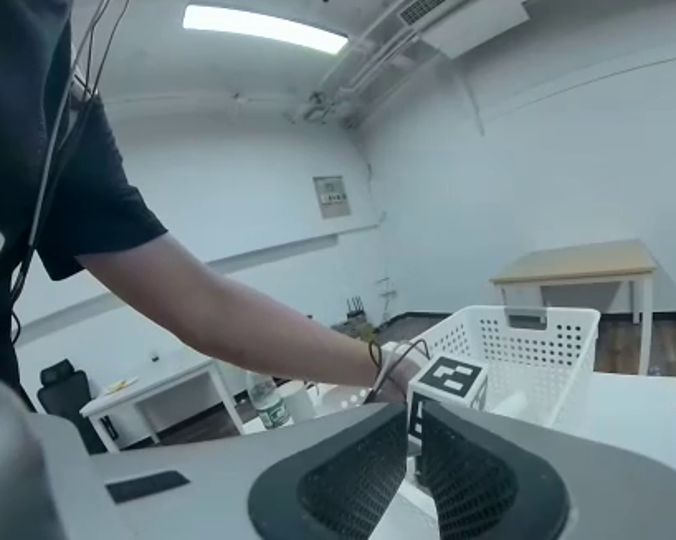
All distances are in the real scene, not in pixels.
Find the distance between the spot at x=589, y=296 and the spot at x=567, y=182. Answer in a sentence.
Measured point to point, the spot at x=589, y=296 and the spot at x=567, y=182 are 1.07 m apart.
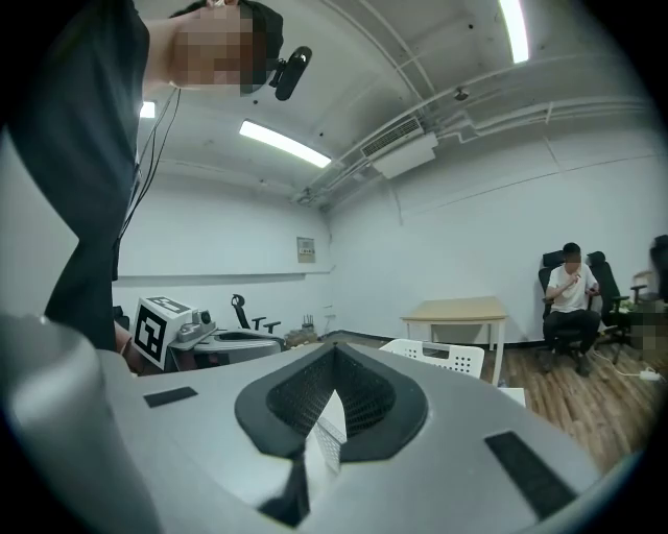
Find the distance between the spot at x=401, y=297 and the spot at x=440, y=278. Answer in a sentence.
Measured point to point, the spot at x=401, y=297 and the spot at x=440, y=278 are 0.73 m apart.
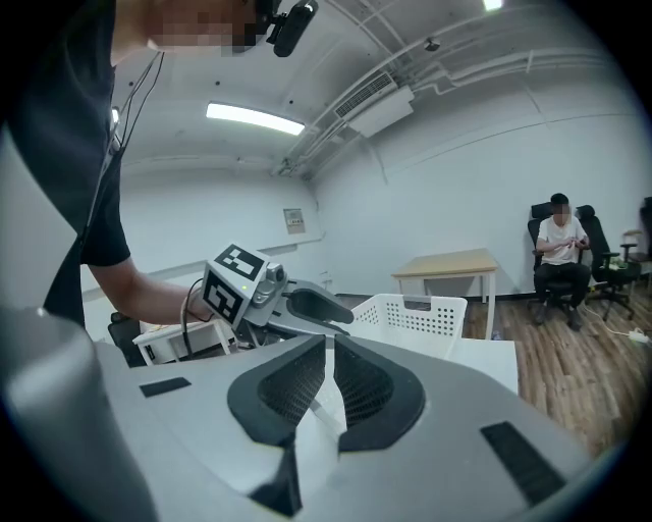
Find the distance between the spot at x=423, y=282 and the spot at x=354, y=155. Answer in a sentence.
Measured point to point, the spot at x=423, y=282 and the spot at x=354, y=155 are 2.59 m apart.
